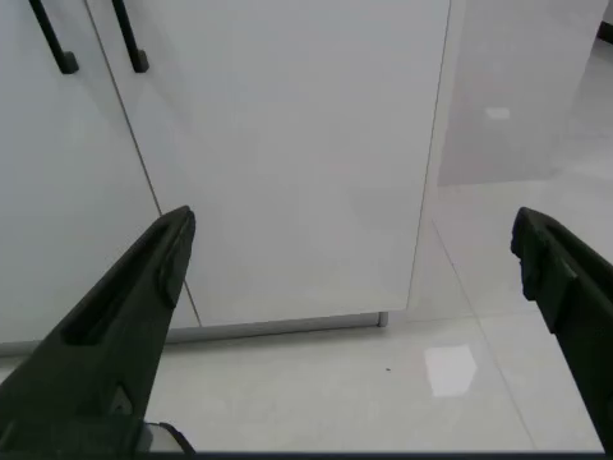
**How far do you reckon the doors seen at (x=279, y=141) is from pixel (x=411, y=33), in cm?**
The distance is about 20.3 centimeters.

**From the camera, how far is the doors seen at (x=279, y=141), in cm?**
I'd say 54.2 centimeters.

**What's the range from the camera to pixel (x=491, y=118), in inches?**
It's roughly 45.0 inches from the lens.

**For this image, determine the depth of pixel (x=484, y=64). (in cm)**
Looks like 105.1 centimeters.

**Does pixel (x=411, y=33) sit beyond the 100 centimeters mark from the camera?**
no

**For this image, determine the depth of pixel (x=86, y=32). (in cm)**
Close to 45.6 centimeters.

